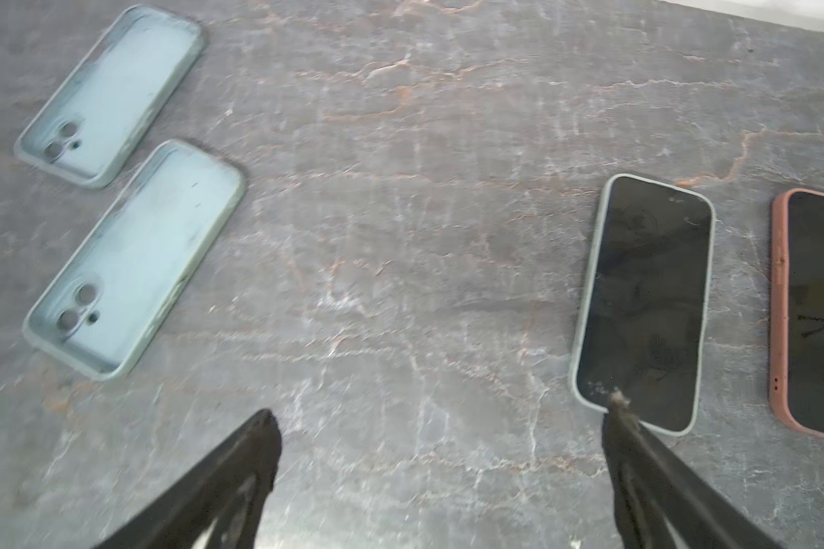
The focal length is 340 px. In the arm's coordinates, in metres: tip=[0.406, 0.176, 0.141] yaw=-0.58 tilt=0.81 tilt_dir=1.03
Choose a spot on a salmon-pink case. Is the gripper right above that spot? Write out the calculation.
Salmon-pink case: pixel (778, 234)
Spot straight below the gripper: (443, 393)
Offset right in the image ≈ 0.233 m
Offset up in the image ≈ 0.093 m
Image right, in the arm's axes = (cos(yaw), sin(yaw)) = (cos(-0.58), sin(-0.58)) = (0.836, -0.548)
Image up, in the arm's axes = (-sin(yaw), cos(yaw)) = (0.548, 0.836)
Move = offset right × image right + offset up × image up = 0.233 × (0.836, -0.548) + 0.093 × (0.548, 0.836) = (0.246, -0.050) m
Target = tip + move = (0.406, 0.176) + (0.246, -0.050) = (0.652, 0.126) m
Distance to move = √(0.246² + (-0.050)²) = 0.251 m
Lined up (within 0.02 m)? 0.251 ≥ 0.02, so no
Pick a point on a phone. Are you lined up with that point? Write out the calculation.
Phone: pixel (638, 343)
Spot straight below the gripper: (443, 393)
Offset right in the image ≈ 0.123 m
Offset up in the image ≈ 0.026 m
Image right, in the arm's axes = (cos(yaw), sin(yaw)) = (cos(-0.58), sin(-0.58)) = (0.836, -0.548)
Image up, in the arm's axes = (-sin(yaw), cos(yaw)) = (0.548, 0.836)
Move = offset right × image right + offset up × image up = 0.123 × (0.836, -0.548) + 0.026 × (0.548, 0.836) = (0.117, -0.046) m
Target = tip + move = (0.406, 0.176) + (0.117, -0.046) = (0.523, 0.130) m
Distance to move = √(0.117² + (-0.046)²) = 0.126 m
Lined up (within 0.02 m)? 0.126 ≥ 0.02, so no
